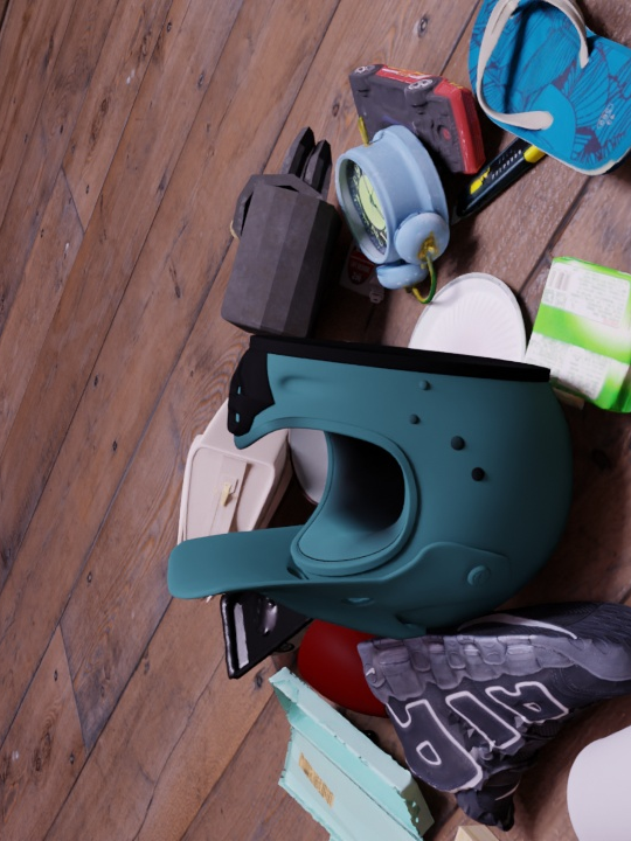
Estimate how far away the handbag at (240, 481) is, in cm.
107.7
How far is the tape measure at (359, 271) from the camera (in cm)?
103.4
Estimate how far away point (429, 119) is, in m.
0.93
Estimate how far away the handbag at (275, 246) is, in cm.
102.3
